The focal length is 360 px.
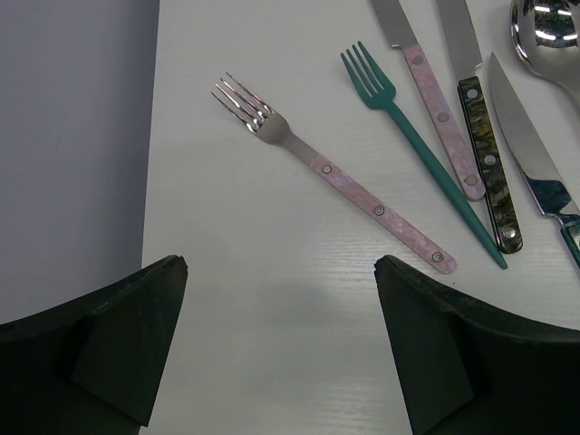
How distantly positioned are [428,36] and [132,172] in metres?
0.26

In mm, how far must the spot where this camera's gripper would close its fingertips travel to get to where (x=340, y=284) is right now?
99

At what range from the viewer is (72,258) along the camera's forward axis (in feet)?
0.88

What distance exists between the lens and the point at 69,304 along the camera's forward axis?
3.65 inches

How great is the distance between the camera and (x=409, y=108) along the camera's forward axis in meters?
0.24

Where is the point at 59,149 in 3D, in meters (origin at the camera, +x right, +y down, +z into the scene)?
(-0.174, -0.055, 0.262)

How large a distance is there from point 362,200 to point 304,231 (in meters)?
0.05

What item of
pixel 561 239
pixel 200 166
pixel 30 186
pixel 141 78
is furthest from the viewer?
pixel 141 78

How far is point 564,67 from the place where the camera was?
8.34 inches

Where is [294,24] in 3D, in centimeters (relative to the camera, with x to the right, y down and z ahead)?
(0.1, -16.0, 28.5)

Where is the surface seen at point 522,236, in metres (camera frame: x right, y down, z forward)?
(0.137, 0.008, 0.209)

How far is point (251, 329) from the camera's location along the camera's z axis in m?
0.25

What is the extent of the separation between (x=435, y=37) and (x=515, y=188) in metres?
0.12

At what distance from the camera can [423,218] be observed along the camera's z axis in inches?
8.97

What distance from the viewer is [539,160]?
0.21 metres

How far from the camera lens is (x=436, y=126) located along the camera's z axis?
23.1 centimetres

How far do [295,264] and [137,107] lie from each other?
0.21 metres

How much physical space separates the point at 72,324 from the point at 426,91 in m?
0.24

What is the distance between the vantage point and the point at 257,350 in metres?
0.25

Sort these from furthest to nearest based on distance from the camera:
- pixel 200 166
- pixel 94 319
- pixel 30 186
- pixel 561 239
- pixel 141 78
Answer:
pixel 141 78
pixel 200 166
pixel 30 186
pixel 561 239
pixel 94 319

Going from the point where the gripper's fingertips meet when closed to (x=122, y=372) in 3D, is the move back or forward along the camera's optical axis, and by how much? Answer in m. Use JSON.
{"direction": "back", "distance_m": 0.053}

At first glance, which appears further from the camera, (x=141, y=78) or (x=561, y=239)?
(x=141, y=78)

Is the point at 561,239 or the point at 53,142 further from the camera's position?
the point at 53,142

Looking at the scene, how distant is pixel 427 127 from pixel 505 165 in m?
0.05

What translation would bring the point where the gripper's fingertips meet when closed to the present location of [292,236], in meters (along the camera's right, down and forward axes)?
(0.006, -0.007, 0.105)

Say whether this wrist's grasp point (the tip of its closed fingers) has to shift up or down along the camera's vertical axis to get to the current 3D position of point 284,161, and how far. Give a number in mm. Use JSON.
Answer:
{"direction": "up", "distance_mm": 62}

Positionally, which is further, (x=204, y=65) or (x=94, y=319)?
(x=204, y=65)
